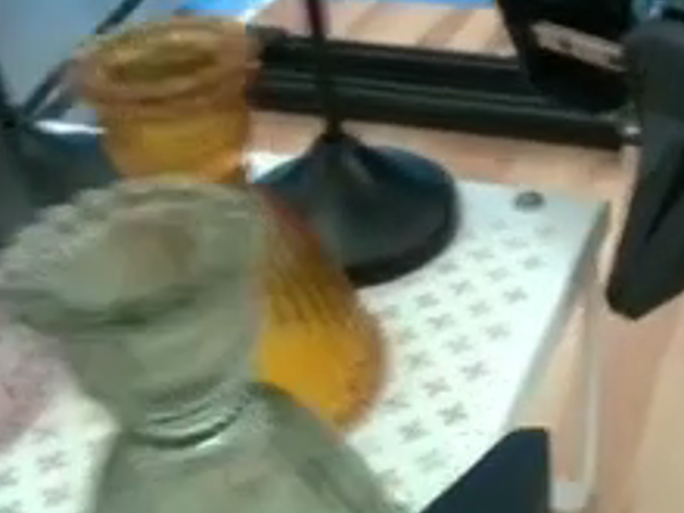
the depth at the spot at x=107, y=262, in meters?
0.172 meters
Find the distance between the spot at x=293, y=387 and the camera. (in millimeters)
252 millimeters
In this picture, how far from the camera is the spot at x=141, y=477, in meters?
0.187 meters
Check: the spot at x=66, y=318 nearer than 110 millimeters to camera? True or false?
false
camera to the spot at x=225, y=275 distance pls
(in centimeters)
16.8 centimeters
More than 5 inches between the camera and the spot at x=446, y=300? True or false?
true
